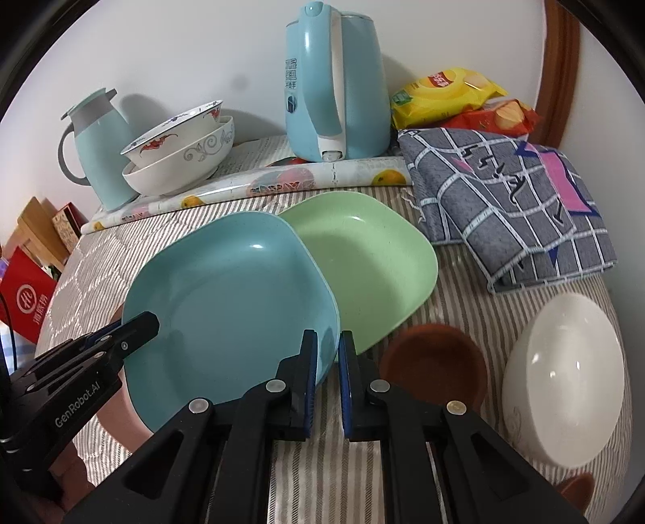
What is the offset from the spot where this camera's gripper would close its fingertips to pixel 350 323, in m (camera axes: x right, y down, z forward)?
(0.016, 0.001, 0.058)

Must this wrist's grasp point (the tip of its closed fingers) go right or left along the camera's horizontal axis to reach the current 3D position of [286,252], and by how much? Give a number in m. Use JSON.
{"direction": "left", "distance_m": 0.030}

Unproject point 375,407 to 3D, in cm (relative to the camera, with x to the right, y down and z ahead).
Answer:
(1.5, 4.3, 7.1)

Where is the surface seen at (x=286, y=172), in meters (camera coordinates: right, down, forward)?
(-0.048, -0.117, 0.265)

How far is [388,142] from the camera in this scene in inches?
11.74

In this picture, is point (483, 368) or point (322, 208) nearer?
point (483, 368)

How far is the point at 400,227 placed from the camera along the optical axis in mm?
203

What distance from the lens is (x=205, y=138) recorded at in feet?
0.84

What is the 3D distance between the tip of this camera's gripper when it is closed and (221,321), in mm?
86

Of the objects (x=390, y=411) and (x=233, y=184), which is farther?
(x=233, y=184)

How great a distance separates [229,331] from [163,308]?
0.197 ft

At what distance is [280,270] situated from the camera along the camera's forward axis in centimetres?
17.2

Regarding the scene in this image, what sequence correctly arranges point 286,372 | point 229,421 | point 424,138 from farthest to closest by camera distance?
point 424,138, point 286,372, point 229,421

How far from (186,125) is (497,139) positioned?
1.227 ft

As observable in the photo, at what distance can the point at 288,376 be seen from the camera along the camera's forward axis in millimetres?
85

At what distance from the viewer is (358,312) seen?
0.629 ft

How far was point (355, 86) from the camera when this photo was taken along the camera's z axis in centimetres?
22.0

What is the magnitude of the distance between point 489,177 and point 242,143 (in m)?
0.41

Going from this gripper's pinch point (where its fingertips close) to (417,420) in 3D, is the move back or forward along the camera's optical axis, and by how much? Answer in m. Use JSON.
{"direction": "back", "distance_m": 0.070}

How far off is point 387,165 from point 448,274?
13.7cm

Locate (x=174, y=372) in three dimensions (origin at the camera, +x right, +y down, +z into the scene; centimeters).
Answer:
(-11.2, 7.2, 14.7)

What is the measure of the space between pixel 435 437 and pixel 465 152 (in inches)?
10.09

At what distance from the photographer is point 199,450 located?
47 mm

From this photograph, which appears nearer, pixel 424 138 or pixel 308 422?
pixel 308 422

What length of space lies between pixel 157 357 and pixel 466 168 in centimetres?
31.4

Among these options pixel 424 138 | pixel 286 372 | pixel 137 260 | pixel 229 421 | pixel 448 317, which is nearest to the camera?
pixel 229 421

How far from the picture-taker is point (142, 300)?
0.15 meters
